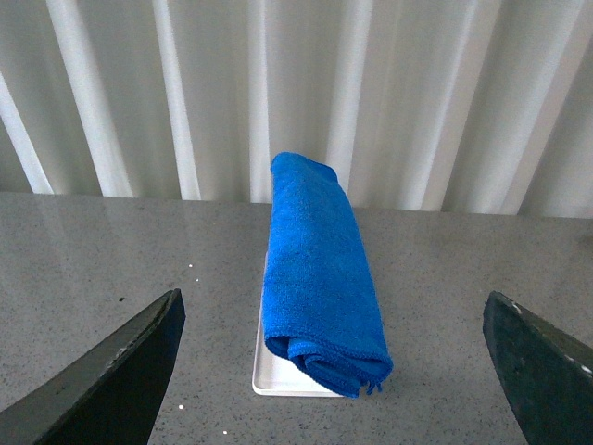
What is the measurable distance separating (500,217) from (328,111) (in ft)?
1.33

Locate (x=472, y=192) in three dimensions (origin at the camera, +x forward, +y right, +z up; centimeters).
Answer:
(74.6, 35.7, 7.3)

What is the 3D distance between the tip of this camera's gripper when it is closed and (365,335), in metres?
0.22

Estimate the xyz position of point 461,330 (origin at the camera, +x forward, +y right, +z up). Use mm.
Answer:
(467, 210, -129)

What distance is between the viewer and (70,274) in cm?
53.1

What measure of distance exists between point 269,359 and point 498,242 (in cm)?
47.0

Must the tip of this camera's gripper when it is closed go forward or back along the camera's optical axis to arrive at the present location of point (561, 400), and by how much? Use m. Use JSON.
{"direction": "back", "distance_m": 0.028}

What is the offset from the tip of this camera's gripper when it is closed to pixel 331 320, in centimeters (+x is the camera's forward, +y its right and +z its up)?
(19.7, 1.9, -5.3)

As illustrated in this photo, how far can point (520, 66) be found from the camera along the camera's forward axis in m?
0.60

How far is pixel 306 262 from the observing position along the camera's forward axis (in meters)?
0.34

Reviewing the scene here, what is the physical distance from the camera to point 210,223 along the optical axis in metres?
0.66

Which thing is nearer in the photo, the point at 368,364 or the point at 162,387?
the point at 162,387

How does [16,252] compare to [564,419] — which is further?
[16,252]

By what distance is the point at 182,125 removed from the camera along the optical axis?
0.64 m

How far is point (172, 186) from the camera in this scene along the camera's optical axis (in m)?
0.76

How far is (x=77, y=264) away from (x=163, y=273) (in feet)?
0.44

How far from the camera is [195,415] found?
0.36m

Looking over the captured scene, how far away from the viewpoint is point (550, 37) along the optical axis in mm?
557

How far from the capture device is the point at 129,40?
23.88 inches

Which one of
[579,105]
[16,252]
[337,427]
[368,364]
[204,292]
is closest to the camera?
[368,364]

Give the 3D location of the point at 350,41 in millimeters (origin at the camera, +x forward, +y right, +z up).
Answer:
(568, 84, 290)

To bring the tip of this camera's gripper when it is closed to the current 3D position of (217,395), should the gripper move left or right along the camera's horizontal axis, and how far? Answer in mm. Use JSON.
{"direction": "left", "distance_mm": 90}

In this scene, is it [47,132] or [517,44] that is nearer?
[517,44]

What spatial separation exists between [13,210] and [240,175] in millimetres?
424

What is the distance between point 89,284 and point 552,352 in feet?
1.83

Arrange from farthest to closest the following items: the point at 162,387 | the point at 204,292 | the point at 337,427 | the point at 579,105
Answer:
1. the point at 579,105
2. the point at 204,292
3. the point at 337,427
4. the point at 162,387

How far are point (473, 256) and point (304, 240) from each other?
0.38 metres
